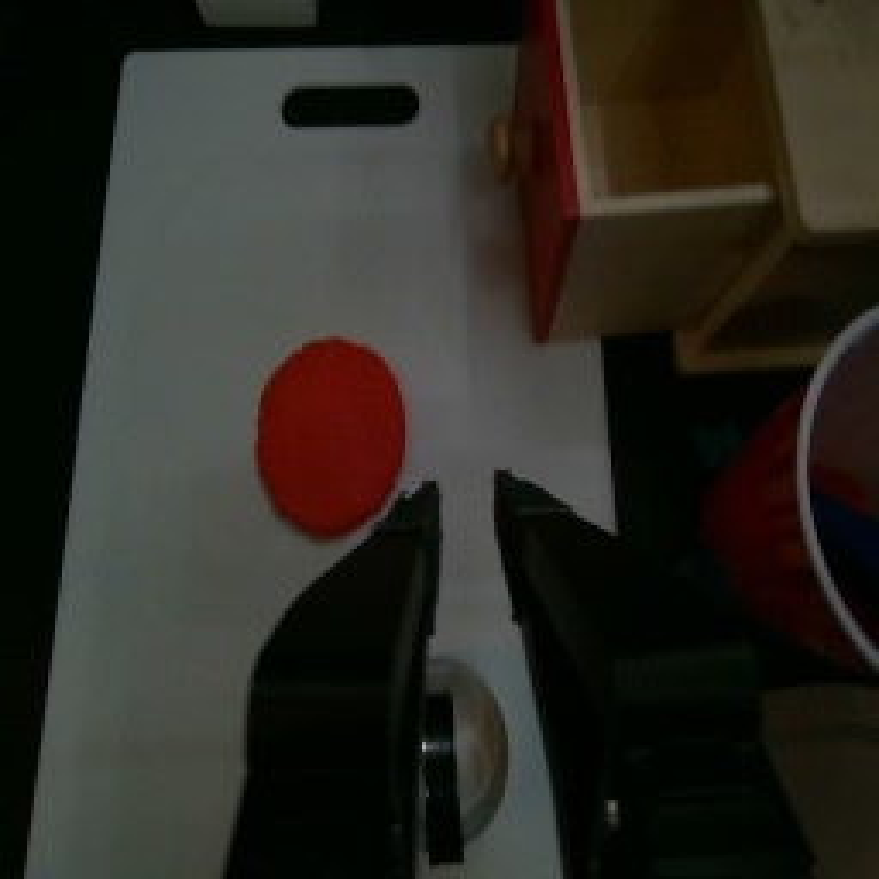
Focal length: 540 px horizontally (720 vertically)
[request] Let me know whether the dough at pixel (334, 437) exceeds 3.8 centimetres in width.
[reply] Yes.
